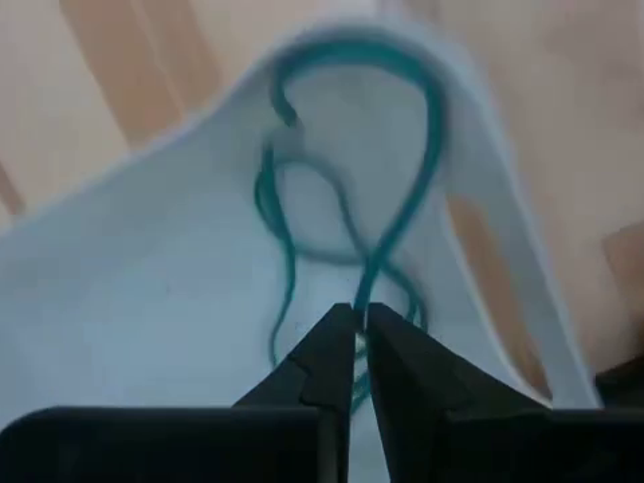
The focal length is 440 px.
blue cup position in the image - not found
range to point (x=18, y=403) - 0.151 m
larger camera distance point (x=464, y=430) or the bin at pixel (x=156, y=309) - the bin at pixel (x=156, y=309)
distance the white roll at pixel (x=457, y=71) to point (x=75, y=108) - not in frame
